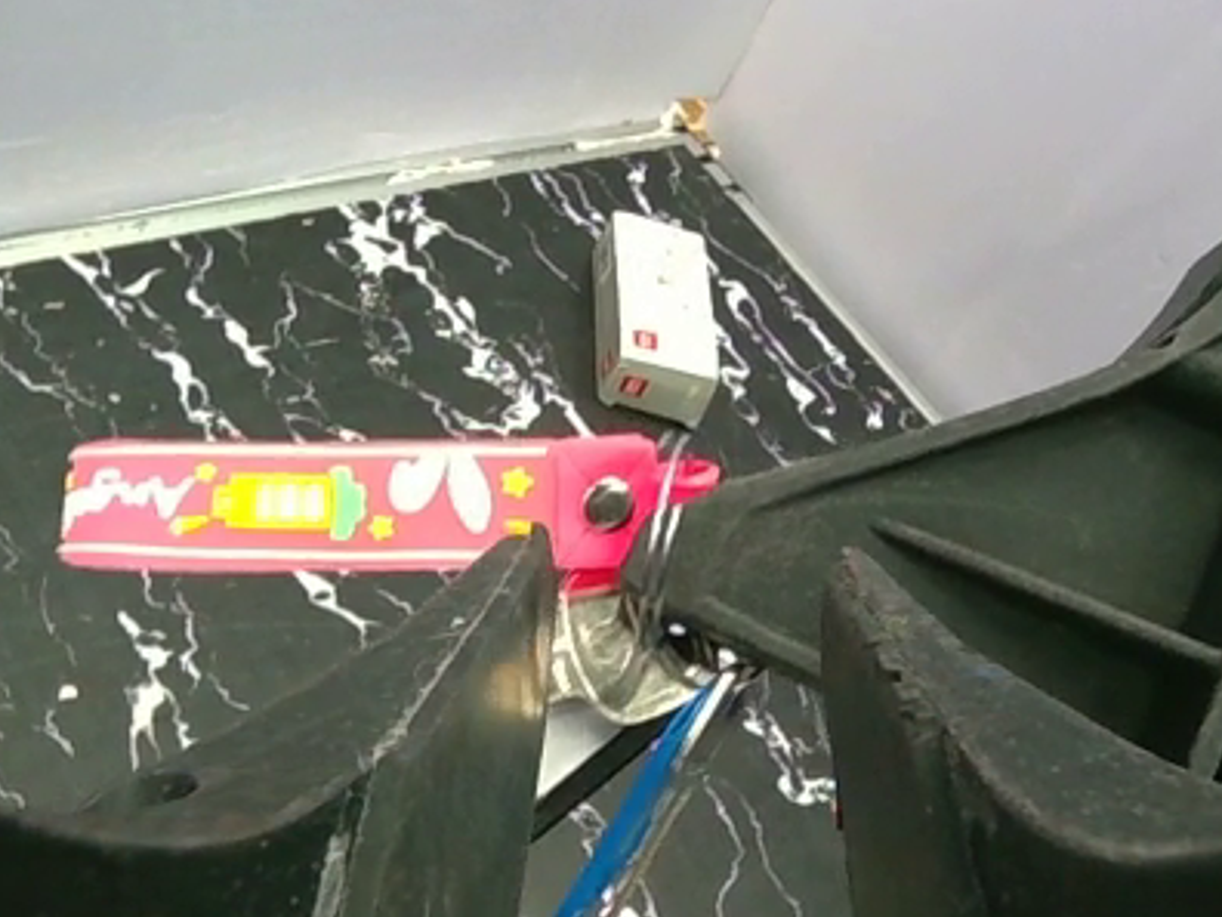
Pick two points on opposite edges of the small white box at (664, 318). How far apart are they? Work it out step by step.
True span ≈ 6.0 cm
Edge pixels: (598, 321), (712, 317)
Span in the image = sqrt((712 - 598)^2 + (321 - 317)^2) = 114 px
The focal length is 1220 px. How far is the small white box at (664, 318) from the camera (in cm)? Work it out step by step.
Distance = focal length * true span / span in the image = 1220 * 6.0 / 114 = 64.2 cm
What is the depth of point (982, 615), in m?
0.167
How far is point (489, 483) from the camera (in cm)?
16.9
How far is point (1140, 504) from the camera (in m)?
0.169
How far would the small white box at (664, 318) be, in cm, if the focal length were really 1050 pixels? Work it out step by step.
Distance = focal length * true span / span in the image = 1050 * 6.0 / 114 = 55.3 cm
